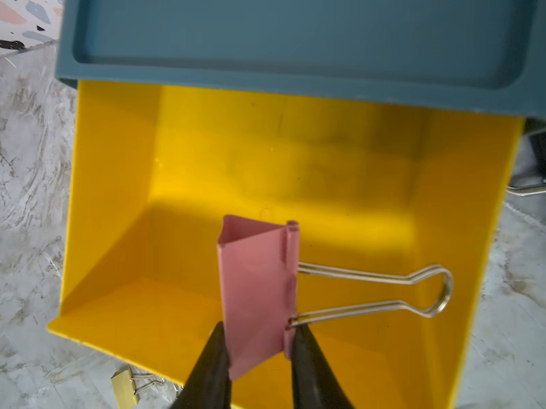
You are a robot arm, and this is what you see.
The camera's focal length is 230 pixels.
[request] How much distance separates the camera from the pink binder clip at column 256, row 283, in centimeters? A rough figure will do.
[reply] 8 cm
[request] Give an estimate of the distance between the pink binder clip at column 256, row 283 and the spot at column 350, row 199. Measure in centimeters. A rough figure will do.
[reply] 9 cm
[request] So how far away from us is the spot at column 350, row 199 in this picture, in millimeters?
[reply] 147 mm
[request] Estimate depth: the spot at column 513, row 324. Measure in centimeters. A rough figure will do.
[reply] 26 cm
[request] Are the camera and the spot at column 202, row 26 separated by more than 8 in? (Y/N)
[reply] N
